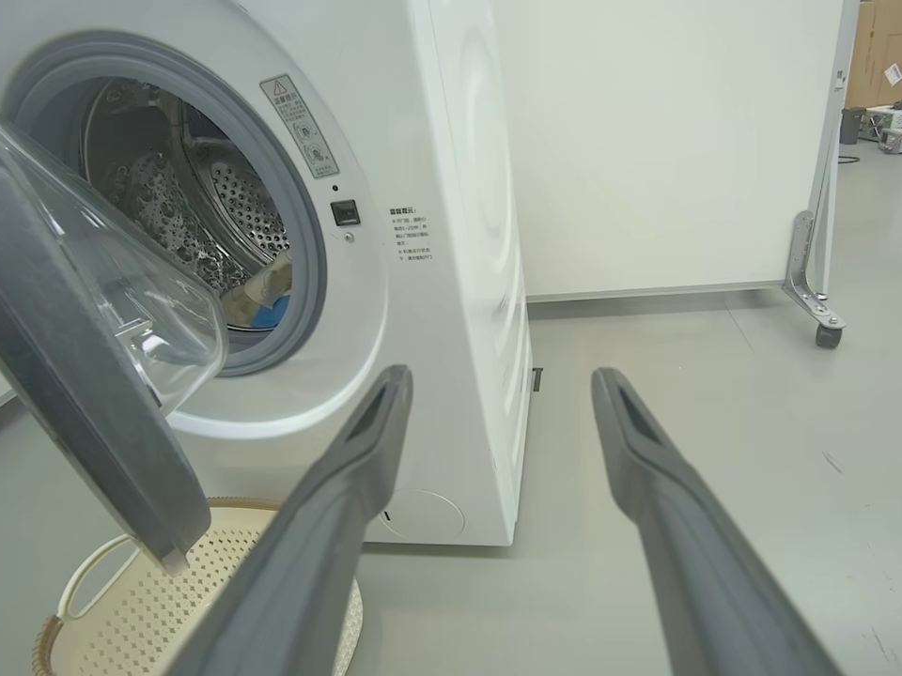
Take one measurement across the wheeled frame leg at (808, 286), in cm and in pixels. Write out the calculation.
Physical size ~ 24.7 cm
Edges: (793, 233), (826, 347)
Apparent size = sqrt((826 - 793)**2 + (347 - 233)**2) = 119 px
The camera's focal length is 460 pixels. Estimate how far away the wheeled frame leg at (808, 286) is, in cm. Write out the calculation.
Depth = focal length * physical size / apparent size = 460 * 24.7 / 119 = 95.5 cm
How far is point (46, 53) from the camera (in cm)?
35.7
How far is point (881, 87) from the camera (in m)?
2.517
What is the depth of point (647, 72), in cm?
81.1
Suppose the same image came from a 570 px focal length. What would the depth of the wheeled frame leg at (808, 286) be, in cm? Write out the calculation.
Depth = focal length * physical size / apparent size = 570 * 24.7 / 119 = 118.3 cm
